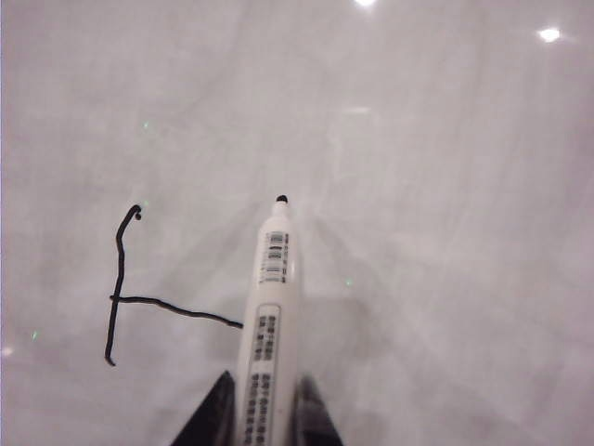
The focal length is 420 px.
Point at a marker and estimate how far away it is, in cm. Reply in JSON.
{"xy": [270, 325], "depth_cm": 10.5}
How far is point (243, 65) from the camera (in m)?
0.175
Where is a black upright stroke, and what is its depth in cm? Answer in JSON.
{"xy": [116, 289], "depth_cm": 20.3}
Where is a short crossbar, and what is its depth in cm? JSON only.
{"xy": [177, 309], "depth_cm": 20.3}
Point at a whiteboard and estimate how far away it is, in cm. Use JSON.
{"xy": [445, 186], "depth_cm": 17.8}
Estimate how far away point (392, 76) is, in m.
0.171
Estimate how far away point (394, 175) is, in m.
0.179
